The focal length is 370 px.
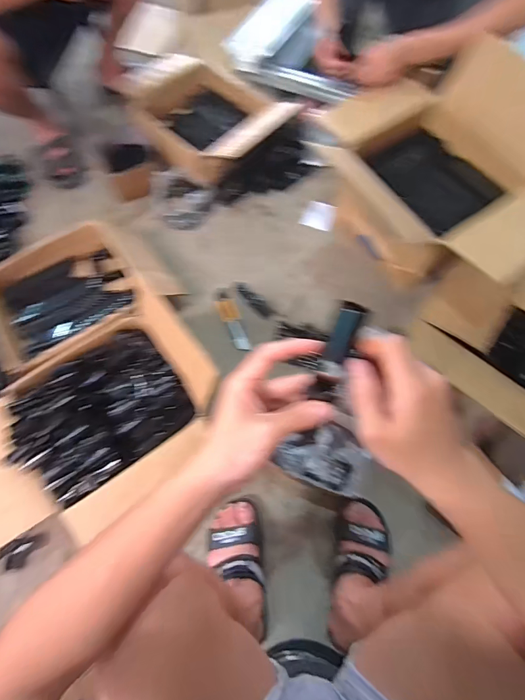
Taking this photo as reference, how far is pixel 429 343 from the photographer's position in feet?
2.433

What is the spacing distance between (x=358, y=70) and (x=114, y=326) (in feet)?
2.765

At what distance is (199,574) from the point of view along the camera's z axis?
0.391 meters

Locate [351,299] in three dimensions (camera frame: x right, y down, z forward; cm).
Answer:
(24.3, -13.9, 100.9)

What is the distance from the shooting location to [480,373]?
684 millimetres

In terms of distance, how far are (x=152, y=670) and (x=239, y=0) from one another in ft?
6.168

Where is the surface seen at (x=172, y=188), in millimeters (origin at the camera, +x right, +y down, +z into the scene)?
(-263, -473, 1084)

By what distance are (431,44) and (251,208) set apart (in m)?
0.568

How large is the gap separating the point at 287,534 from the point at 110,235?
2.719 feet

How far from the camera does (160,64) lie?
119.2 cm

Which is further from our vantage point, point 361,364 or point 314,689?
point 314,689

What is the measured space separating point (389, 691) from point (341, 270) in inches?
33.63

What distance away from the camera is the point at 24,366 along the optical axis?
77.7cm

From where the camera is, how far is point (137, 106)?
114.0 centimetres

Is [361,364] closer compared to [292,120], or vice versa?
[361,364]

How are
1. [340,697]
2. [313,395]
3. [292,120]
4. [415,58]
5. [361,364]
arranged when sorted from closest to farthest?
[361,364]
[313,395]
[340,697]
[415,58]
[292,120]

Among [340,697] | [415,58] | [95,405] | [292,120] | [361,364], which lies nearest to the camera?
[361,364]

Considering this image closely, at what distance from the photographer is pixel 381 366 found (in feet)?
1.005

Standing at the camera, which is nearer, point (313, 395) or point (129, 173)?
point (313, 395)

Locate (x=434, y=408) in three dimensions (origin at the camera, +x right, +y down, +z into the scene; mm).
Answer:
(140, 47, 302)

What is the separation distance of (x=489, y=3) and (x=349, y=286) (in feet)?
2.073

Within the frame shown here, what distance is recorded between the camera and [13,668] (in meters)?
0.288

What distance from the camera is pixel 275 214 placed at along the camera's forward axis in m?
1.110
